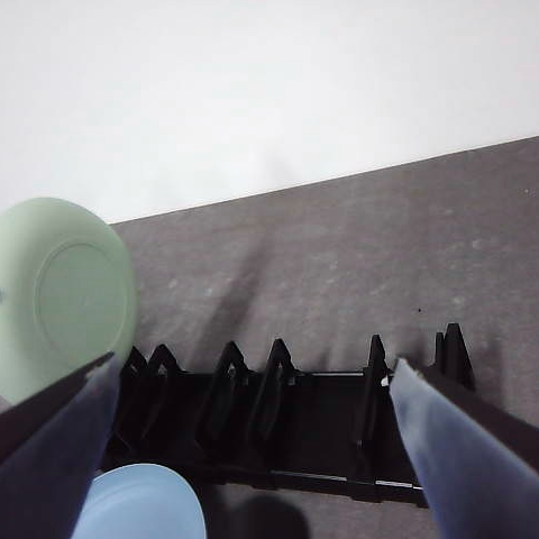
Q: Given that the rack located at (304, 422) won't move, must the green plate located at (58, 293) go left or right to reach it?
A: right
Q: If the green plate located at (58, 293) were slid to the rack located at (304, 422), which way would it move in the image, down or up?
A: down
